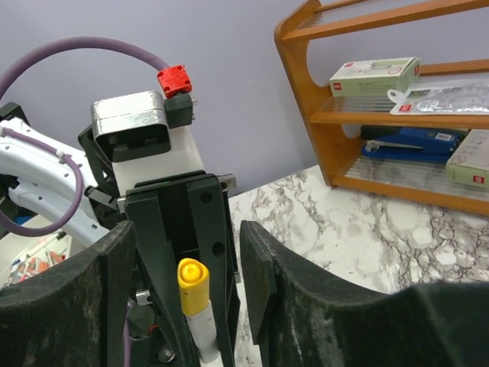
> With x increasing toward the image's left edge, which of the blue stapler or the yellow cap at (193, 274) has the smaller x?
The blue stapler
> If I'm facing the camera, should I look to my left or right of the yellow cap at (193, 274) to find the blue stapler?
Left
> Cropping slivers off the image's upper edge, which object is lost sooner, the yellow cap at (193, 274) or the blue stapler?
The blue stapler
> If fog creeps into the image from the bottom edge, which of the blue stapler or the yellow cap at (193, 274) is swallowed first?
The yellow cap
